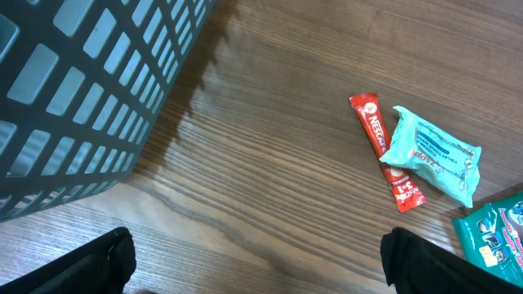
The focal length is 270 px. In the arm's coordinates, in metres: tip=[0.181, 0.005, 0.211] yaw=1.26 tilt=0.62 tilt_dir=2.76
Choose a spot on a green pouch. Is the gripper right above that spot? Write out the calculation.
Green pouch: pixel (489, 229)
Going straight down, the gripper lands at: (252, 205)
Error right in the image ≈ 0.282 m
Error up in the image ≈ -0.027 m
Image right, in the arm's axes = (cos(yaw), sin(yaw)) = (cos(1.26), sin(1.26)) = (0.306, 0.952)
Image up, in the arm's axes = (-sin(yaw), cos(yaw)) = (-0.952, 0.306)
Move = error right × image right + error up × image up = 0.282 × (0.306, 0.952) + (-0.027) × (-0.952, 0.306) = (0.112, 0.260) m
Goal = tip + move = (0.181, 0.005) + (0.112, 0.260) = (0.293, 0.265) m
Distance to move = √(0.112² + 0.260²) = 0.283 m
Lined up (within 0.02 m)? 0.283 ≥ 0.02, so no
